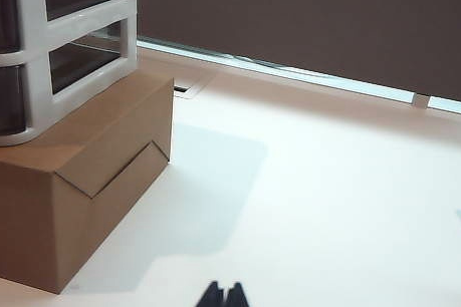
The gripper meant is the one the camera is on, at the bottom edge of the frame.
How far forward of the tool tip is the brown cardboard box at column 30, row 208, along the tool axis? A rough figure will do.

Around 132 millimetres

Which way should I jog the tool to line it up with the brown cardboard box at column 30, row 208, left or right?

Left

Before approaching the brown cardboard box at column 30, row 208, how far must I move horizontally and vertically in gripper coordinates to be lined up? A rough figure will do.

Left 130 millimetres / down 95 millimetres

